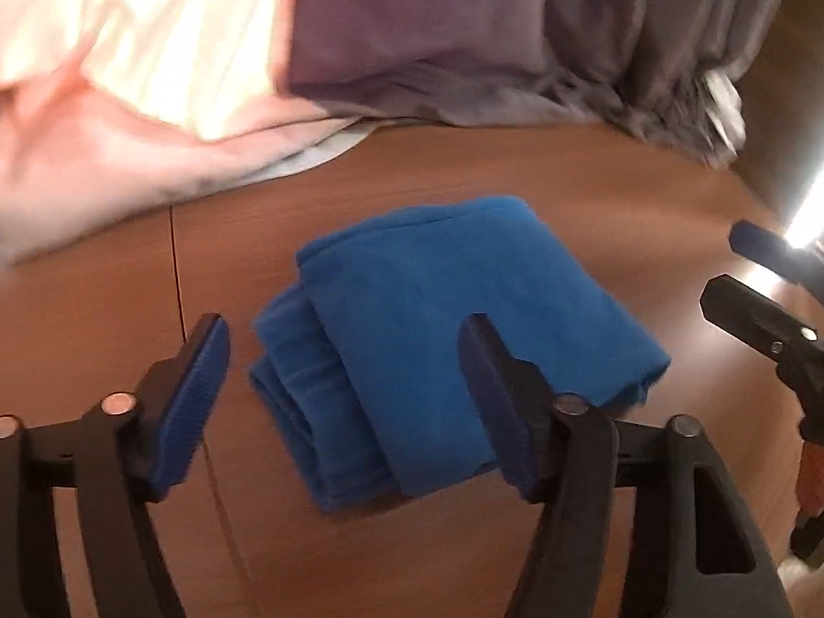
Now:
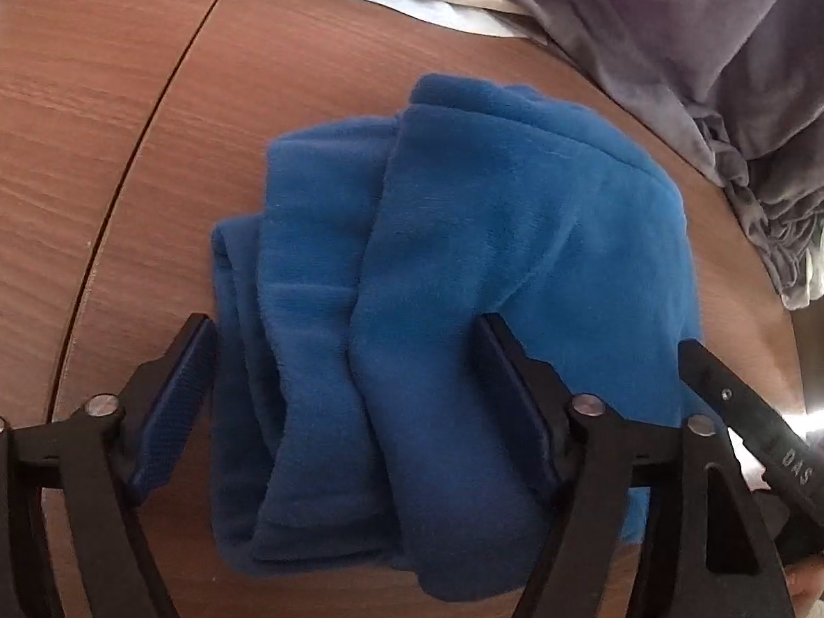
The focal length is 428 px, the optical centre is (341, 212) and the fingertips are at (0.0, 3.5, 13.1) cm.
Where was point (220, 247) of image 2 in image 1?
[254, 378]
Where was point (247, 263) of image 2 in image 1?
[267, 381]
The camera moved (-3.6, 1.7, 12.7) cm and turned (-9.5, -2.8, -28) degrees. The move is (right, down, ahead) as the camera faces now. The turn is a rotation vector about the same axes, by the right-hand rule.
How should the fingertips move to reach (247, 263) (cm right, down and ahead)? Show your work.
Match in image 1: (267, 381)
Lens distortion: small
With the camera's turn undone = (267, 381) rotated by (9.5, 2.8, 28) degrees = (240, 259)
Parallax in x = 240 - 247 = -7 px, too small to triangulate
Depth by eye ~ 13.3 cm
Right of the camera = (x - centre x) * depth / focal length = (247 - 341) * 13.3 / 428 = -2.9 cm
Down from the camera = (y - centre y) * depth / focal length = (263 - 212) * 13.3 / 428 = 1.6 cm
Offset = (right, down, depth) - fingertips = (-2.9, 1.6, 13.3) - (0.0, 3.5, 13.1) = (-2.9, -1.9, 0.2) cm
Between the fingers? maybe
